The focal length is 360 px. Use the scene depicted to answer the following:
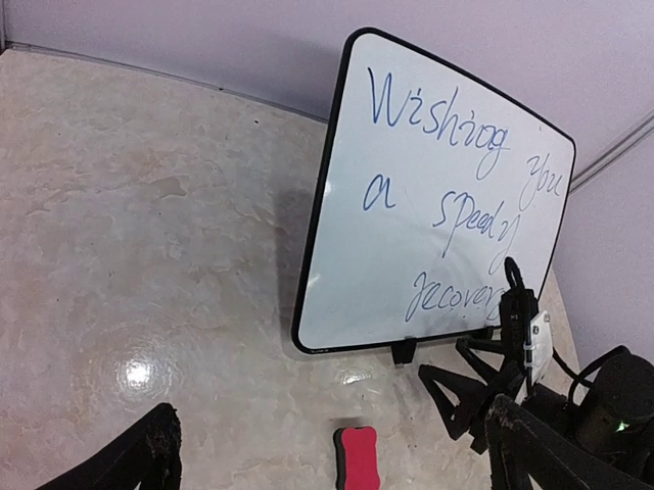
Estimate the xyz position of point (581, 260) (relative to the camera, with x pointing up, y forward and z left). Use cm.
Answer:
(-3.6, 70.3, -59.6)

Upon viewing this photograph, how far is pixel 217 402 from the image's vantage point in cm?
28.8

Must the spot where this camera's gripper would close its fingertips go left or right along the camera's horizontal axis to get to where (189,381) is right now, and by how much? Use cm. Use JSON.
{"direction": "left", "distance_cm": 12.3}

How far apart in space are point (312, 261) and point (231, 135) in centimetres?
24.0

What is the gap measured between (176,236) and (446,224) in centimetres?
27.7

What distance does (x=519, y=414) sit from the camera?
7.8 centimetres

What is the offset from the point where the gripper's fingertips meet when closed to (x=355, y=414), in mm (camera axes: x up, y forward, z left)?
(-123, 248, -27)

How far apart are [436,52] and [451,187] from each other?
0.264 m

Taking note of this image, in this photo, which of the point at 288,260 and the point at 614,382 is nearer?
the point at 614,382

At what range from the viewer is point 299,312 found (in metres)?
0.314

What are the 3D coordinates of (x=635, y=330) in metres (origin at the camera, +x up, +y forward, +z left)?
(-0.176, 0.545, -0.639)

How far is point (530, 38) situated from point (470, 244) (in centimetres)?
36.1

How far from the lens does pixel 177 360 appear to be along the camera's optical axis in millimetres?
290

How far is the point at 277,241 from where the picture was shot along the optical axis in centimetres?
40.1

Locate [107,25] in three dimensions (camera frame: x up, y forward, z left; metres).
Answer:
(0.314, 0.379, 0.313)

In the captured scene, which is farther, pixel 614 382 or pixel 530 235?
pixel 530 235

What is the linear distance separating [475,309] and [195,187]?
370 mm

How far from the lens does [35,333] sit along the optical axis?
23.3cm

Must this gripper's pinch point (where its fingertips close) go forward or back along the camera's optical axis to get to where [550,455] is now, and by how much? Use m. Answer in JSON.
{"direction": "back", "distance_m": 0.035}

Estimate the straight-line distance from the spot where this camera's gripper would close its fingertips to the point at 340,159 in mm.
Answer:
228

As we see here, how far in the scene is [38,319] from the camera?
0.240m

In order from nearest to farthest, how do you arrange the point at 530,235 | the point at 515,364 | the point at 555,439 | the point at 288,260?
the point at 555,439
the point at 515,364
the point at 288,260
the point at 530,235

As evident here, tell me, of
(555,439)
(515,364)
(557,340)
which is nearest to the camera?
(555,439)

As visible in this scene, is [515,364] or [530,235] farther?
[530,235]

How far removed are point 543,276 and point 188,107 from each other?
0.573 metres

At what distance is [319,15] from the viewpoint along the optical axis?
1.376 ft

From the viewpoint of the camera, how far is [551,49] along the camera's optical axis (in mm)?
449
